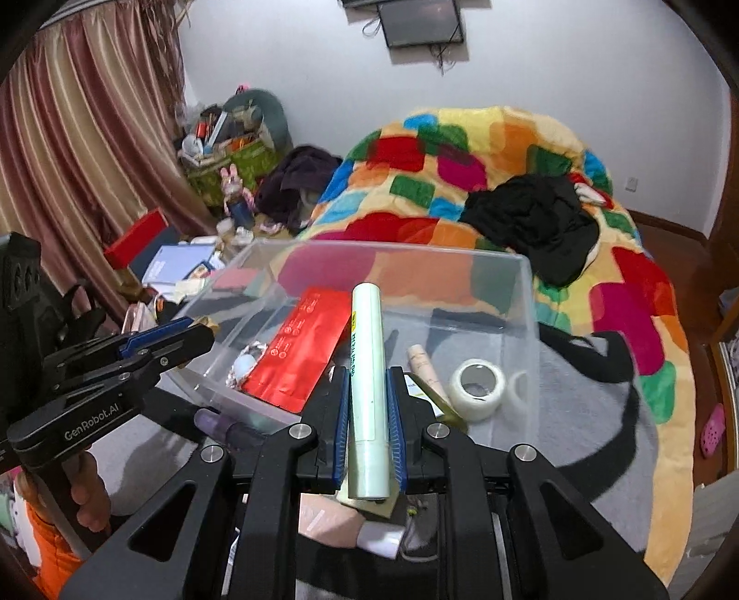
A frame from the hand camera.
Tell me how far into the scene the small beige tube near (421, 364) sits, measured from the camera. [millimetres] Just the number.
202

Tell me the distance between the pale green tube near (367, 369) and the small beige tube near (421, 364). [millimetres] Just the number.
97

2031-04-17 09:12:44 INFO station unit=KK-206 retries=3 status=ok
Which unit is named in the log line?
KK-206

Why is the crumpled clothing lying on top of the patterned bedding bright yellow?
The crumpled clothing on the bedding is mostly black, not yellow.

Which is closer to the camera if you compare the red packet near (301, 351) and the pale green tube near (367, 369)?
pale green tube

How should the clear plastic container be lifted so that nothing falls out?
Keep it level, holding both sides.

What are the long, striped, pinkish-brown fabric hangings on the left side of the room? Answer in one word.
Curtains

